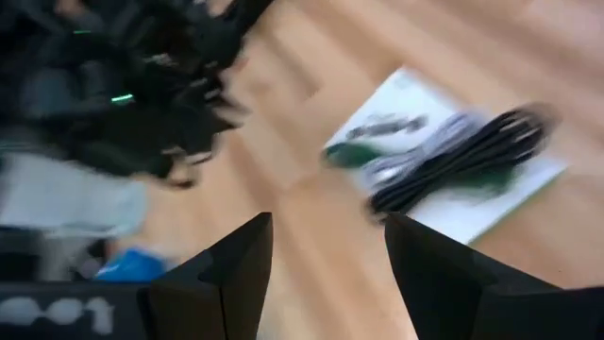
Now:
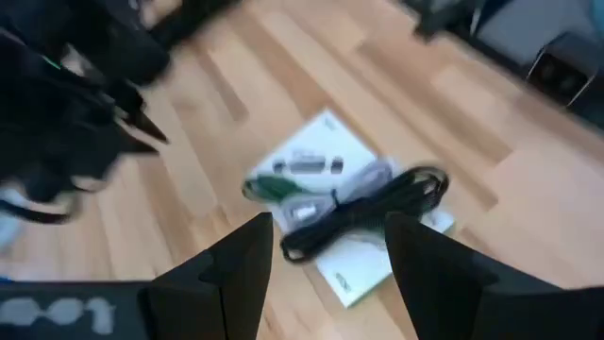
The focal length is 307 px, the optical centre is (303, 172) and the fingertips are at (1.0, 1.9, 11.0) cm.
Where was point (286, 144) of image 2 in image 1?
[359, 110]
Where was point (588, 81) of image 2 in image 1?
out of view
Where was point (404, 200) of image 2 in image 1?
[490, 152]
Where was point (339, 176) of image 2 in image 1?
[423, 132]
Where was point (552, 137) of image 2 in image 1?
out of view
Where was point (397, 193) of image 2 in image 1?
[481, 146]
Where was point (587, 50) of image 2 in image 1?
out of view
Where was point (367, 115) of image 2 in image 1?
[446, 67]
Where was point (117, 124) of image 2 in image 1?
[208, 108]
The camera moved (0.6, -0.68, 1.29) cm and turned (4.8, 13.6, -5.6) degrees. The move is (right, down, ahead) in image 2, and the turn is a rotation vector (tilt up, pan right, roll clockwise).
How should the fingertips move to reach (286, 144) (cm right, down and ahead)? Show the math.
Match in image 1: (359, 110)
Lens distortion: small
With the camera's turn undone = (359, 110) rotated by (-4.8, -13.6, 5.6) degrees = (290, 139)
Shift in y = 139 − 144 = -5 px, too small to triangulate
Depth ≈ 33.4 cm
Right of the camera = (x − centre x) × depth / focal length = (286 − 303) × 33.4 / 307 = -1.8 cm
Down from the camera = (y − centre y) × depth / focal length = (144 − 172) × 33.4 / 307 = -3.0 cm
Offset = (right, down, depth) − fingertips = (-1.8, -3.0, 33.4) − (1.0, 1.9, 11.0) = (-2.8, -4.9, 22.4) cm
Between the fingers? no
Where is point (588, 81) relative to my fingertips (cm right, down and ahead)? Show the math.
Match in image 1: out of view, so can't triangulate
Depth ≈ 23.5 cm
Right of the camera ≈ 22.1 cm
Down from the camera ≈ -7.1 cm
Offset = (right, down, depth) − fingertips = (22.1, -7.1, 23.5) − (1.0, 1.9, 11.0) = (21.1, -9.0, 12.5) cm
Between the fingers? no
